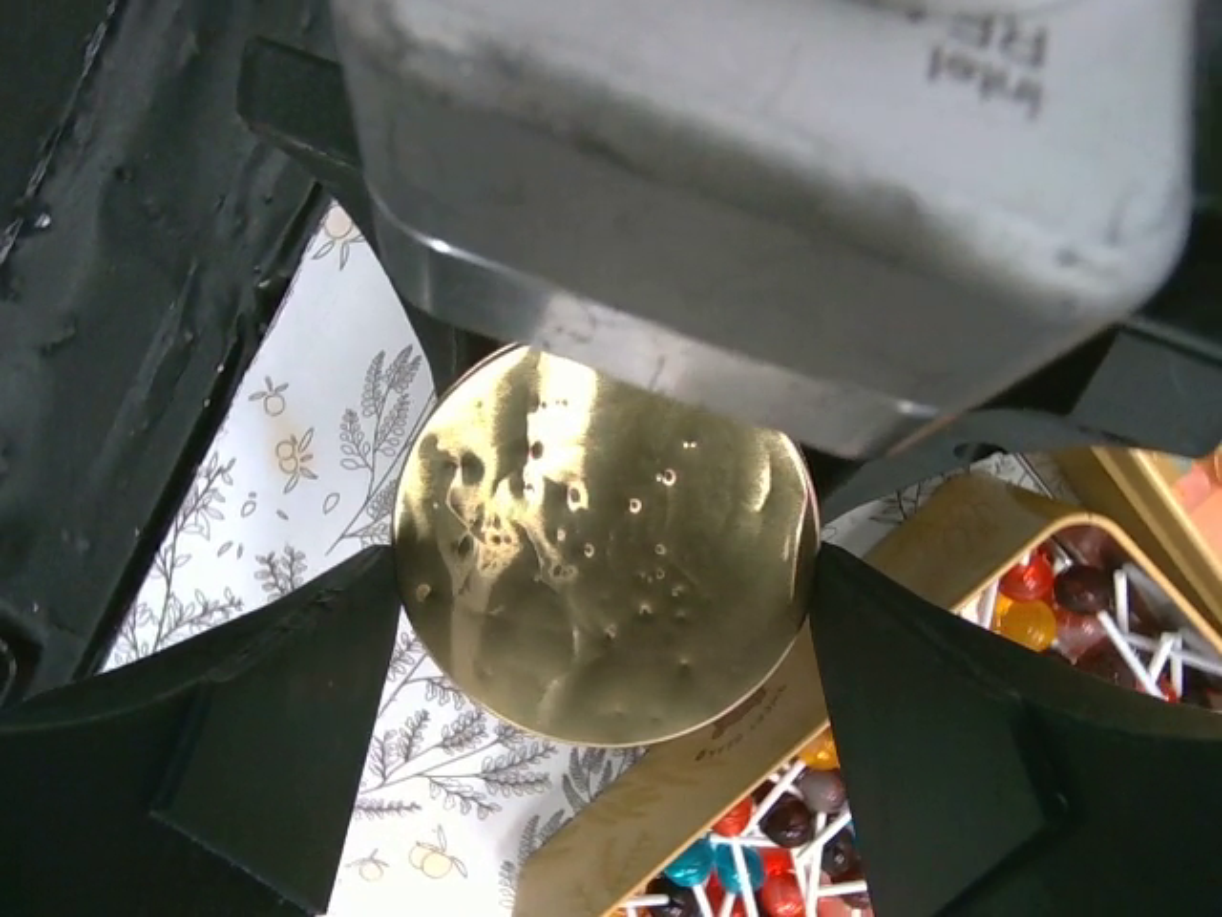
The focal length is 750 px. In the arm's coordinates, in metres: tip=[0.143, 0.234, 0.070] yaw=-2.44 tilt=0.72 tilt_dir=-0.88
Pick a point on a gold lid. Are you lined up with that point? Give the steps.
Gold lid: pixel (604, 539)
Going straight down, the gripper lands at: (604, 563)
Gap right in the image: about -0.001 m
Gap up in the image: about 0.007 m
Image right, in the arm's axes = (cos(yaw), sin(yaw)) = (cos(-2.44), sin(-2.44)) = (-0.764, -0.645)
Image up, in the arm's axes = (-sin(yaw), cos(yaw)) = (0.645, -0.764)
Move = gap right * image right + gap up * image up = -0.001 * (-0.764, -0.645) + 0.007 * (0.645, -0.764) = (0.005, -0.005) m
Goal = tip + move = (0.143, 0.234) + (0.005, -0.005) = (0.148, 0.229) m
Length of the move = sqrt(0.005^2 + (-0.005)^2) = 0.007 m
Lined up (within 0.02 m)? 0.007 < 0.02, so yes
